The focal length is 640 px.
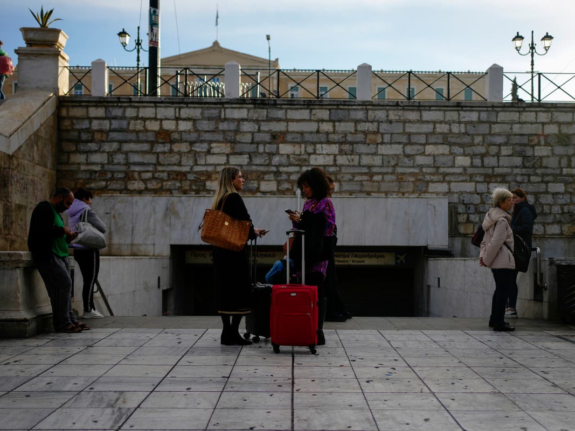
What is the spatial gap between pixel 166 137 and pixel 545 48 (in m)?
15.4

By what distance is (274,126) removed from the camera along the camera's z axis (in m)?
16.1

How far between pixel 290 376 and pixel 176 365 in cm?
110

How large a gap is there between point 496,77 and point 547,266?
8.71 metres

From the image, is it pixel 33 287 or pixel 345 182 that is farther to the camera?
pixel 345 182

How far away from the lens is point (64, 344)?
22.0 feet

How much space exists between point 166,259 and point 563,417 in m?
12.4

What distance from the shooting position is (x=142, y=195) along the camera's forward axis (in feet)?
52.5

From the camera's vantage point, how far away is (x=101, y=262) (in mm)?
10731

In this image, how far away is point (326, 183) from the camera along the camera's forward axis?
6594 mm

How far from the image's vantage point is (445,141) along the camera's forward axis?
53.1 feet

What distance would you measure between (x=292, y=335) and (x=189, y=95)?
11.5 m

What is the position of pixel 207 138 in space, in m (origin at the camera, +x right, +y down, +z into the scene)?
(-2.00, -1.93, 16.10)

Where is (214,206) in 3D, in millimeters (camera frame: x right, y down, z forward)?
(-733, -95, 6509)

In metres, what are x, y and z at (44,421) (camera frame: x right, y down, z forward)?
(-1.48, 1.25, 3.93)

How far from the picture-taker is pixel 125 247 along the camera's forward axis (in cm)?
1593

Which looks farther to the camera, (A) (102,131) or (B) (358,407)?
(A) (102,131)

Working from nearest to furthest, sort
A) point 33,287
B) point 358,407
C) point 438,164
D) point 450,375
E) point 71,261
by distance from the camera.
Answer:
point 358,407
point 450,375
point 33,287
point 71,261
point 438,164

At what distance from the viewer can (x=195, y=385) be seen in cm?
485

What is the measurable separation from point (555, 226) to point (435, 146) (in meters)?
3.60

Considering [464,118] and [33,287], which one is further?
[464,118]

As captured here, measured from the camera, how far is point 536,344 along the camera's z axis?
6888 millimetres

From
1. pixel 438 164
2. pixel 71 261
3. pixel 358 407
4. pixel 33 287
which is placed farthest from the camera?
pixel 438 164
